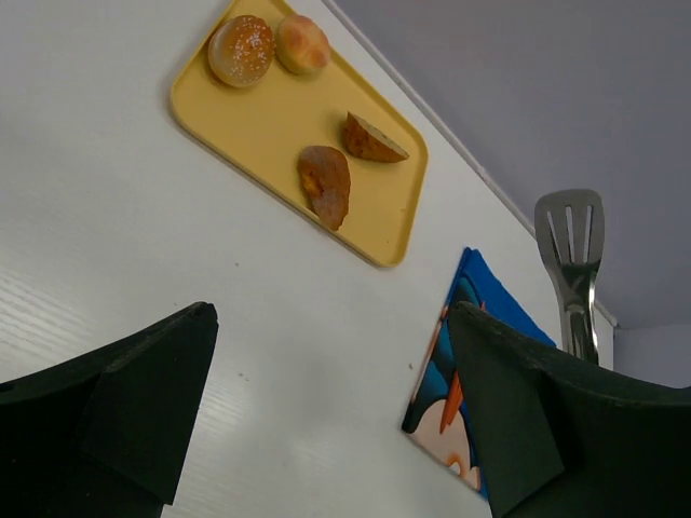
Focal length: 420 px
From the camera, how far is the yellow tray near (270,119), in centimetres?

around 43.8 centimetres

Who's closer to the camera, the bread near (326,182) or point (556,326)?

the bread near (326,182)

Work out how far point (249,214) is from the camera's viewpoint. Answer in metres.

around 0.399 metres

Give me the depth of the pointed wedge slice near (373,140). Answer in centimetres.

around 47.8 centimetres

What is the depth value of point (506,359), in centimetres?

around 9.8 centimetres

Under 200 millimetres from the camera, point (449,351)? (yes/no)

no

